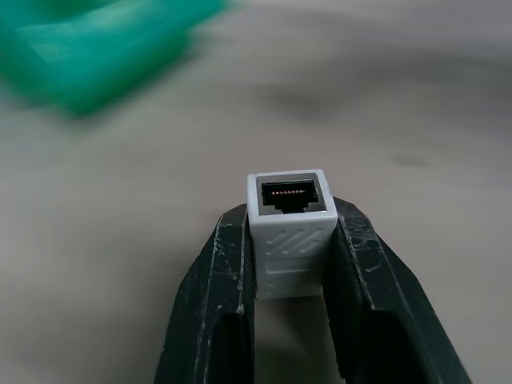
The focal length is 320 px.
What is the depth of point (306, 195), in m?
0.085
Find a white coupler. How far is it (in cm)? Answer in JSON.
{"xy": [290, 233], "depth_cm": 7.3}
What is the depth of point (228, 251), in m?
0.068
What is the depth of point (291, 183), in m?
0.084
